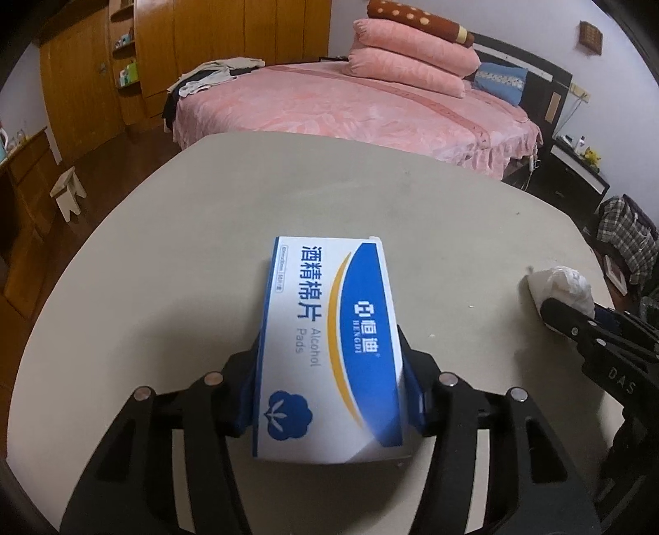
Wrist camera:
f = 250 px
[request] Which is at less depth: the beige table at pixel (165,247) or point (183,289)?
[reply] point (183,289)
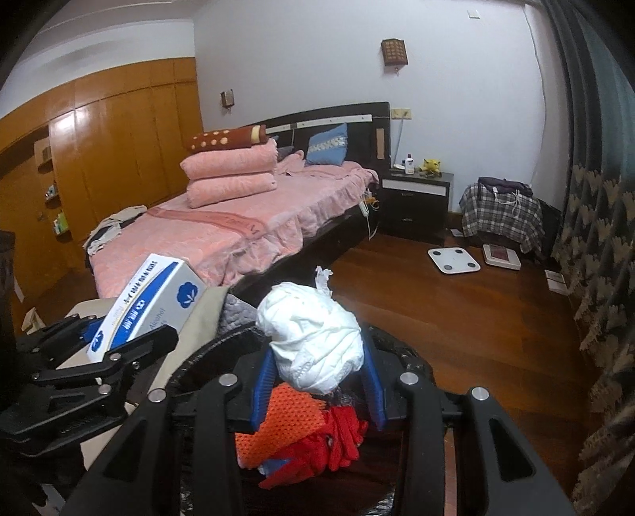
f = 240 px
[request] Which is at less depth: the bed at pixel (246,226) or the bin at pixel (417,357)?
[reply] the bin
